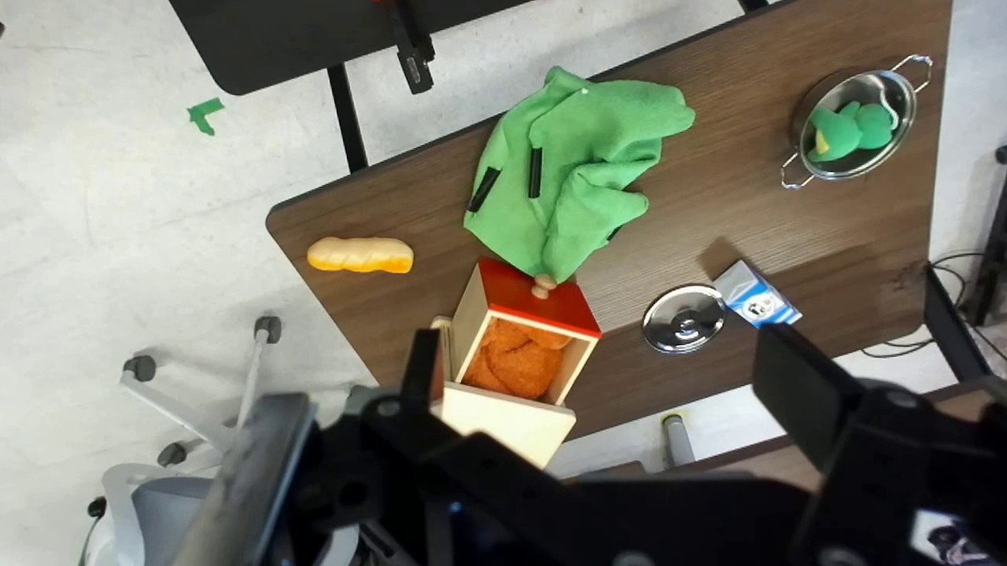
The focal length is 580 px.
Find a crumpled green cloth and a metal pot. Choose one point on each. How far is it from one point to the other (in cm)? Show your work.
Crumpled green cloth: at (586, 138), depth ~ 50.5 cm
Metal pot: at (865, 90), depth ~ 51.0 cm
Difference in the image plane ~ 25.1 cm
Depth difference = 51.0 - 50.5 = 0.5 cm
Distance = sqrt(difference in the image plane**2 + depth difference**2) = sqrt(25.1**2 + 0.5**2) = 25.1 cm
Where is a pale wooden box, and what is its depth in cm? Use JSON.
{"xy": [516, 425], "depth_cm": 59.4}
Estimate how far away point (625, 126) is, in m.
0.47
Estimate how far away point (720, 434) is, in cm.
197.3
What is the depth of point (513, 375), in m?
0.59
